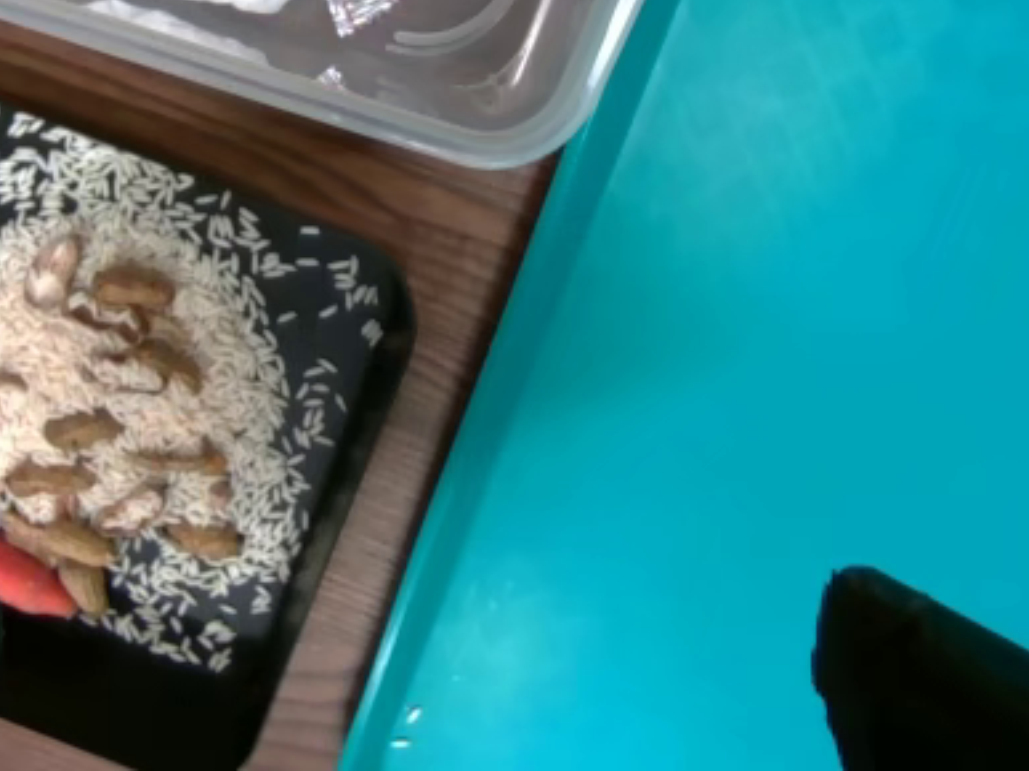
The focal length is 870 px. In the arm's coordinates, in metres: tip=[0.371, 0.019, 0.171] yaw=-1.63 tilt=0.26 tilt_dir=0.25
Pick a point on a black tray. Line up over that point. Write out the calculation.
Black tray: at (155, 713)
Going straight down, the gripper lands at: (455, 287)
Gap right in the picture ~ -0.099 m
Gap up in the picture ~ -0.148 m
Picture right, in the arm's axes = (cos(yaw), sin(yaw)) = (cos(-1.63), sin(-1.63)) = (-0.059, -0.998)
Picture up, in the arm's axes = (-sin(yaw), cos(yaw)) = (0.998, -0.059)
Move = gap right * picture right + gap up * picture up = -0.099 * (-0.059, -0.998) + (-0.148) * (0.998, -0.059) = (-0.142, 0.108) m
Target = tip + move = (0.371, 0.019) + (-0.142, 0.108) = (0.229, 0.127) m
Length of the move = sqrt((-0.142)**2 + 0.108**2) = 0.178 m
Lined up to begin with (within 0.02 m)? 0.178 >= 0.02, so no
